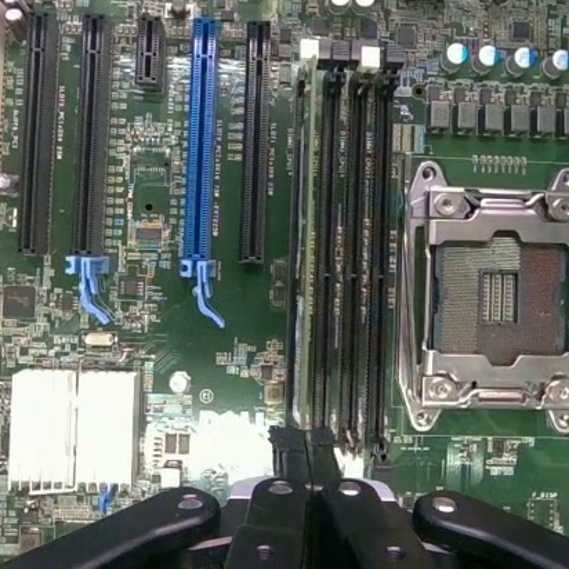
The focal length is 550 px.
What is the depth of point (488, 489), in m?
0.208
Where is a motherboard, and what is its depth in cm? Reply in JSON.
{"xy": [355, 174], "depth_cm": 20.9}
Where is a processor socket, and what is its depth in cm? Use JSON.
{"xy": [500, 296], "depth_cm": 20.8}
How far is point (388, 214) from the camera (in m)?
0.208
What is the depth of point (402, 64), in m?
0.194
